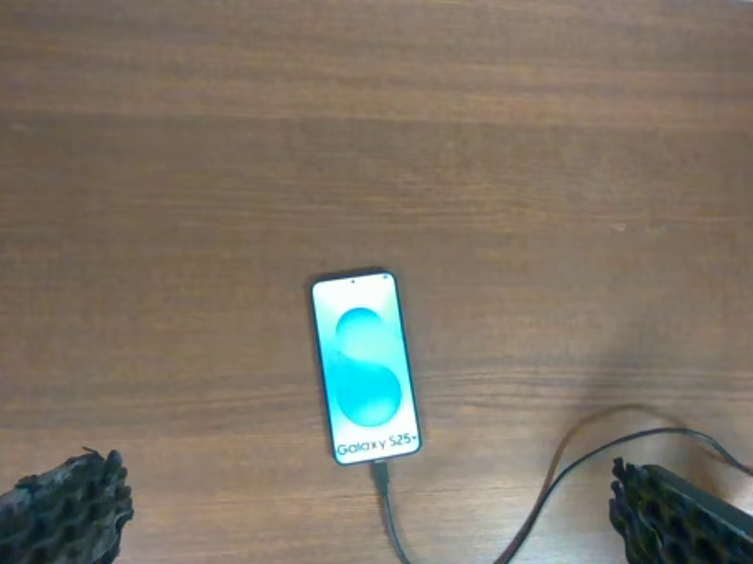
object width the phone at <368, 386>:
74 mm
